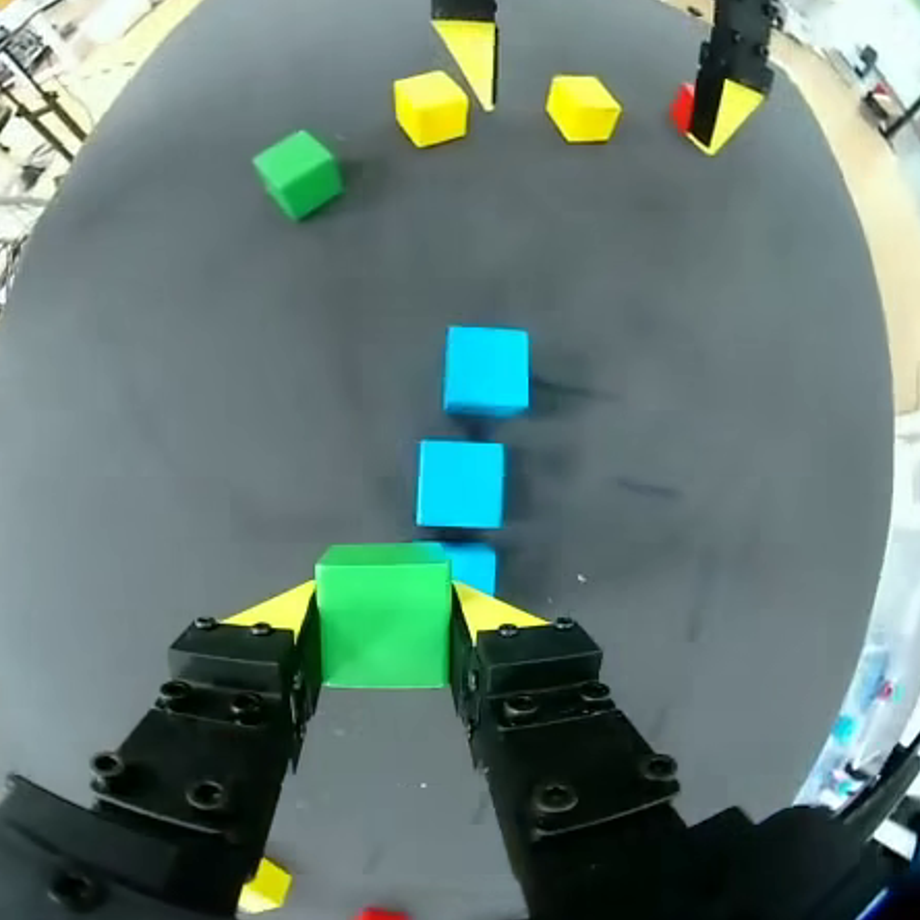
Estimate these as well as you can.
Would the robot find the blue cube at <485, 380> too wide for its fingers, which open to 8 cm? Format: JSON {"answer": false}
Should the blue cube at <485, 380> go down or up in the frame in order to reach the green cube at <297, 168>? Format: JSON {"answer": "up"}
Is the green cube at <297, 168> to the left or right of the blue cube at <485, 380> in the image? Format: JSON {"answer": "left"}
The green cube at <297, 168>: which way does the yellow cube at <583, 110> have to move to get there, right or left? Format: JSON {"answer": "left"}
